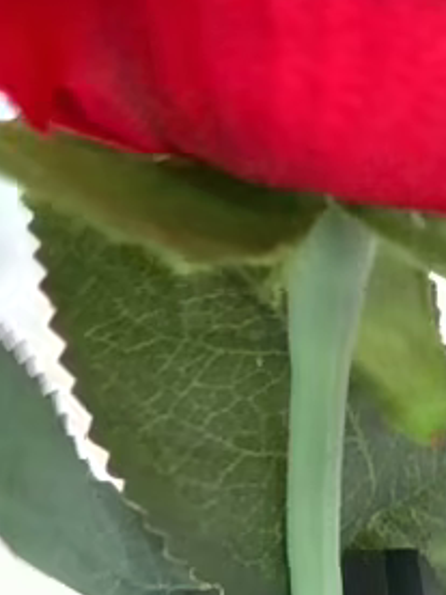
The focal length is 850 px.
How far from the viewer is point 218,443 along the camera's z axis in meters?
0.088

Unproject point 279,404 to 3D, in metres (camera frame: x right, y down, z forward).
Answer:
(0.006, 0.010, 0.088)

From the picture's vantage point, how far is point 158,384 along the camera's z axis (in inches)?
3.35

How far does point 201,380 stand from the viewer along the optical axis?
0.282 ft

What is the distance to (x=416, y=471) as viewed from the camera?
99 millimetres

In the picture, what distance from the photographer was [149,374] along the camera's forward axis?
0.085 meters

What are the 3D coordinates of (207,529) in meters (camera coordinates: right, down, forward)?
(-0.001, 0.022, 0.089)

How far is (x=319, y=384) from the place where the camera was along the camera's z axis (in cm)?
8.6

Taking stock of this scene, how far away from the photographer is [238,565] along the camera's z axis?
90 mm

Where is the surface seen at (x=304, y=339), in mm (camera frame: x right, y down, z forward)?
(8, 4, 84)

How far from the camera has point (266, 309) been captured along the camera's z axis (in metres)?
0.085

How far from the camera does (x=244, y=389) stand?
8.7 cm
